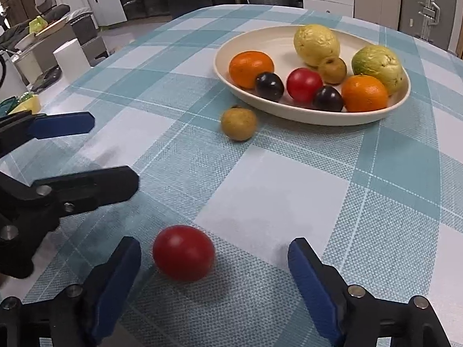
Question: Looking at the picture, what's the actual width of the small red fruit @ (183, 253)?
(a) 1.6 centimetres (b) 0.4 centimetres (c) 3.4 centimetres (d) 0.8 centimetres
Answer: (c) 3.4 centimetres

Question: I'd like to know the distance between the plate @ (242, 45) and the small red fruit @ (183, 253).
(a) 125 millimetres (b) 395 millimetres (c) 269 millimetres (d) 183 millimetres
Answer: (c) 269 millimetres

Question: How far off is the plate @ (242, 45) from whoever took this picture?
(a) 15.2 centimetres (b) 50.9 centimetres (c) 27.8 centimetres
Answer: (c) 27.8 centimetres

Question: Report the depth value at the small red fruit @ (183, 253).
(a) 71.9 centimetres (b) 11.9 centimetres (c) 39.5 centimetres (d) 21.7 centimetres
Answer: (b) 11.9 centimetres

